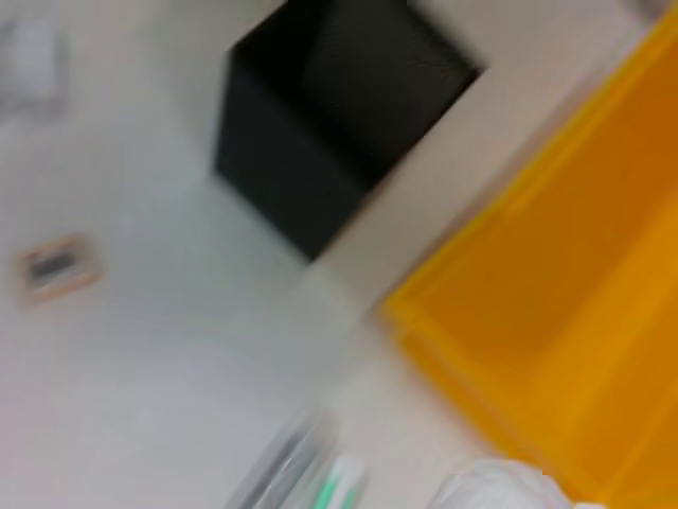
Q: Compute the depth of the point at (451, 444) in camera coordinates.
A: ~330 millimeters
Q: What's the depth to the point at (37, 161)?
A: ~316 millimeters
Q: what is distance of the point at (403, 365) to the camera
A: ~335 millimeters
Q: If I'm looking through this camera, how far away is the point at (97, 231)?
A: ~314 millimeters
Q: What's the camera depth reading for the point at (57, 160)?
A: ~318 millimeters
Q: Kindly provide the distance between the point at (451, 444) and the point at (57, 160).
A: ~243 millimeters
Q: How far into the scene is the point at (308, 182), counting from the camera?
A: ~269 millimeters
